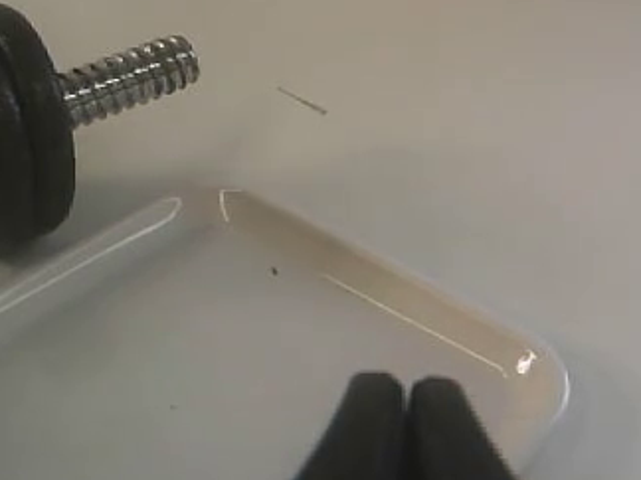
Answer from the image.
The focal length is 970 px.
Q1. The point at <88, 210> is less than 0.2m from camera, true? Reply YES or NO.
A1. NO

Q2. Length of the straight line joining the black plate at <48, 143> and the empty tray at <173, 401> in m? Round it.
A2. They're about 0.11m apart.

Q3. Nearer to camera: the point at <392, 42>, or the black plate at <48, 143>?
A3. That would be the black plate at <48, 143>.

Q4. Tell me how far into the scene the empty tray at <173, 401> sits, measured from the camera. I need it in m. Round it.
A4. That's 0.36m.

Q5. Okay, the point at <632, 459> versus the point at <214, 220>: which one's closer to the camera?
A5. That would be the point at <632, 459>.

